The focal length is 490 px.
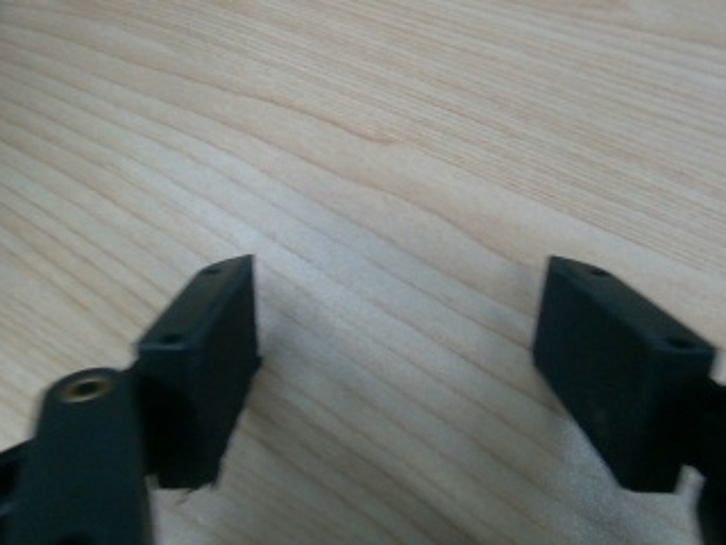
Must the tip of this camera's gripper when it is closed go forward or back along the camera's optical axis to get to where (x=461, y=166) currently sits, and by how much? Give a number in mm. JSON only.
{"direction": "forward", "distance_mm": 21}

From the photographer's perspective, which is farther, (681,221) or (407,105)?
(407,105)

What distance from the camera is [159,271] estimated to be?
0.118m

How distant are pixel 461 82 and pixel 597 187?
0.167 ft

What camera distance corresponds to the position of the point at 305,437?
0.327 ft

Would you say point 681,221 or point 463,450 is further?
point 681,221

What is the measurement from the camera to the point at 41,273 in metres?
0.118

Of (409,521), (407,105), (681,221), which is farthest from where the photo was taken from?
(407,105)

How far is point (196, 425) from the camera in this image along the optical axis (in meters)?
0.066

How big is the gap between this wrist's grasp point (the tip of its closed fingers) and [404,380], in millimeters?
18

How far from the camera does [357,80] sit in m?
0.150

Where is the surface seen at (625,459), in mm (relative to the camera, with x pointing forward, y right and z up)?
(69, 36, -26)

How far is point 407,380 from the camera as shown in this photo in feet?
0.346

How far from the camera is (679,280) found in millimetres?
117

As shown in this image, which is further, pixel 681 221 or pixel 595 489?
pixel 681 221

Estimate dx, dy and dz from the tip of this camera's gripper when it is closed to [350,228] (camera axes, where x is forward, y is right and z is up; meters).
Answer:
(0.012, -0.009, 0.018)

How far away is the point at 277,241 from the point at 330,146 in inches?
1.33

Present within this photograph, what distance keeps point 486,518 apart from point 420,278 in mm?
52

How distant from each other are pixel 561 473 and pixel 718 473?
3.6 centimetres

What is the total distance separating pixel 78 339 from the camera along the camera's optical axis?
110 mm

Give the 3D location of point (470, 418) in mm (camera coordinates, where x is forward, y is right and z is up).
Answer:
(101, 22, -30)

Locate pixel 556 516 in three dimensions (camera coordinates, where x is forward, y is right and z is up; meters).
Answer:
(0.093, 0.036, -0.046)

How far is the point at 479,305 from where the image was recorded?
0.114 m

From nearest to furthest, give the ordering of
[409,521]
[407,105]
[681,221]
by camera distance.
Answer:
1. [409,521]
2. [681,221]
3. [407,105]

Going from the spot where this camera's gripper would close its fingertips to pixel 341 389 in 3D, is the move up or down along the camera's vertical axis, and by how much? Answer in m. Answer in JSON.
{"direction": "down", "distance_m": 0.018}

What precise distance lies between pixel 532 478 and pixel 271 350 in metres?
0.059

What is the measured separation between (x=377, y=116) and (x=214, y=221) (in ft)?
0.183
